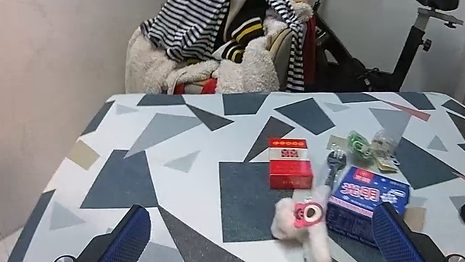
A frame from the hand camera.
To move the blue carton at pixel (356, 197) closer to the middle of the picture, which way would it have to go, left or right? Return JSON. Answer: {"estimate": "left"}
Drag the blue carton at pixel (356, 197) horizontally toward the nearest side edge of the frame. Which of its sides is at the front, left or right? Return JSON. Answer: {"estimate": "right"}
